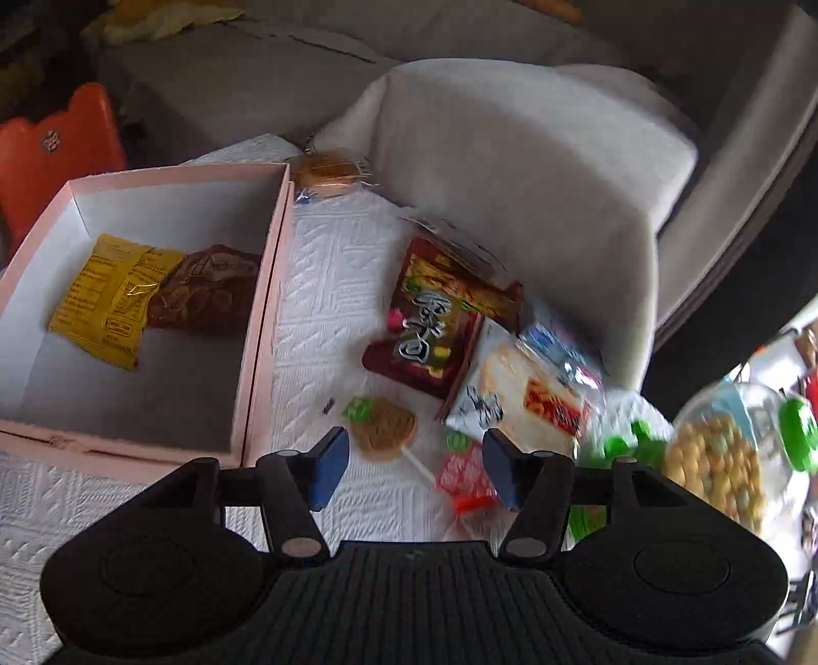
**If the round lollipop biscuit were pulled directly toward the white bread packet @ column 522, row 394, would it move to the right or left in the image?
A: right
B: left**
A

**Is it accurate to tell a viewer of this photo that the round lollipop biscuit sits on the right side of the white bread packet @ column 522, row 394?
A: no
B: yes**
A

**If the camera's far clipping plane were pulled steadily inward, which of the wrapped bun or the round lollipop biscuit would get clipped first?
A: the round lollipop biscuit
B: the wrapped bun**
B

